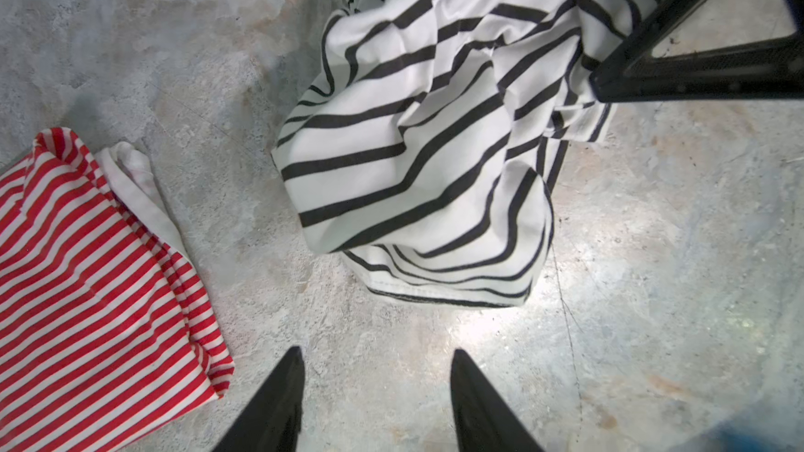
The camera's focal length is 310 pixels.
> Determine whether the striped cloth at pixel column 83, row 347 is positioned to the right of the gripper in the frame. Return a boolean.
False
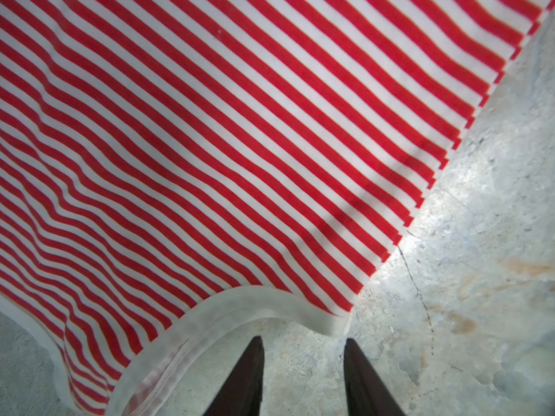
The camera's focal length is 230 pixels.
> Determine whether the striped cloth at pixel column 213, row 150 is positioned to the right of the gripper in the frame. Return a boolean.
False
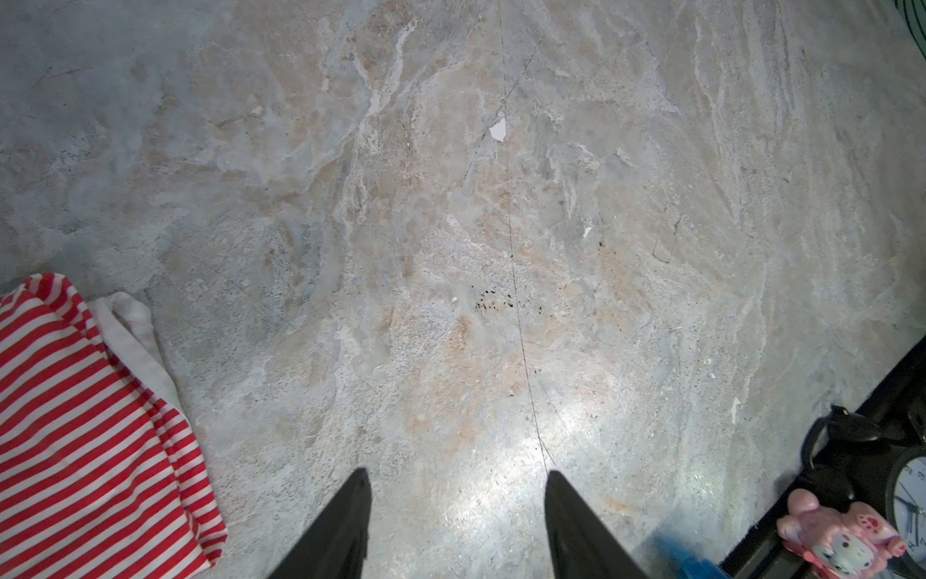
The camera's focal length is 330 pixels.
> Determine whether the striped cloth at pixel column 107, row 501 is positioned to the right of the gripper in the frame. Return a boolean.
False
